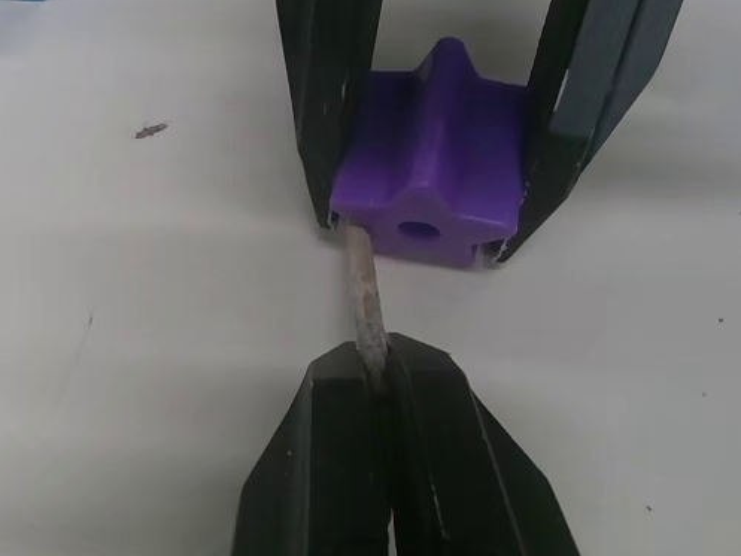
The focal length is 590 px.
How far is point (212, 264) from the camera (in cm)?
12.1
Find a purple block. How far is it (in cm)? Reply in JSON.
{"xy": [431, 170], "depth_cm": 9.4}
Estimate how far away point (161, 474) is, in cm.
10.8
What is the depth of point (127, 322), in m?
0.119
